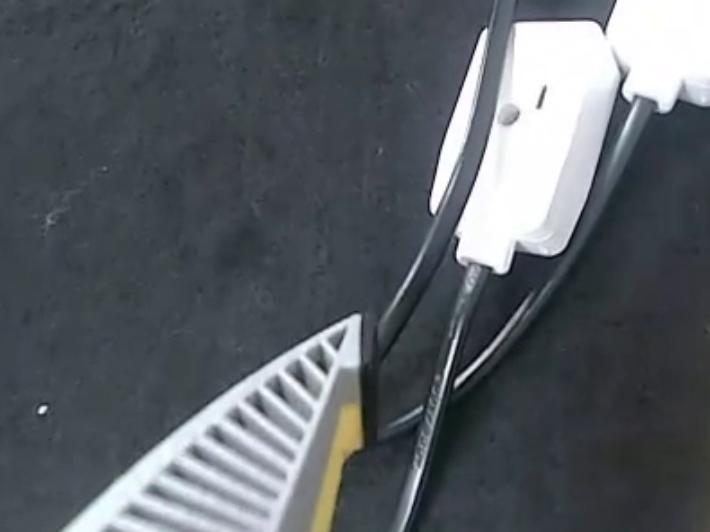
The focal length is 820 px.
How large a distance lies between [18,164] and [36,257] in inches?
1.14

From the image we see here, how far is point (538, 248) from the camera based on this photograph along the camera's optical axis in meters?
0.167

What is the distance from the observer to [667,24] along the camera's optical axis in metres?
0.168

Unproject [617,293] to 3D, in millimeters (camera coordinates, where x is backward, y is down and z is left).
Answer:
(-171, 6, -56)

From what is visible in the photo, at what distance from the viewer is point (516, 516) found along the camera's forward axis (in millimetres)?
165

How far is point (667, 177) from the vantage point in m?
0.175

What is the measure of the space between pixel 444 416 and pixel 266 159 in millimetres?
79

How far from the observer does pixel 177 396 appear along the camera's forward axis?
0.194 meters

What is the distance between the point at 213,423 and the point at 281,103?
0.122 m

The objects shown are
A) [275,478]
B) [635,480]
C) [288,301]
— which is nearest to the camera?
[275,478]

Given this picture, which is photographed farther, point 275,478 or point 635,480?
point 635,480

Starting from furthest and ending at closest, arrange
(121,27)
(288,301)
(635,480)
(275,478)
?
(121,27)
(288,301)
(635,480)
(275,478)

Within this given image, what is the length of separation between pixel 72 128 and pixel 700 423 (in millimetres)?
172

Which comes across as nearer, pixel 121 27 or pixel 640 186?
pixel 640 186

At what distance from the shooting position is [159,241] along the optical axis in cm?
20.8

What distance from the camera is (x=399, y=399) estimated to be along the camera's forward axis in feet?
0.587

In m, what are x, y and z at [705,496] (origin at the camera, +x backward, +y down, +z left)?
(-0.156, 0.044, -0.067)

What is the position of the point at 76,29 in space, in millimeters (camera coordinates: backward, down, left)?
(-236, -68, 79)

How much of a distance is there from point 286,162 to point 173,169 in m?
0.031

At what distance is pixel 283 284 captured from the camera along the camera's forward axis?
195mm

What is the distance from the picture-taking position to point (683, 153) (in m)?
0.176

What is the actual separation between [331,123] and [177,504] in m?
0.128

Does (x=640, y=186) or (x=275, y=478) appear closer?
(x=275, y=478)
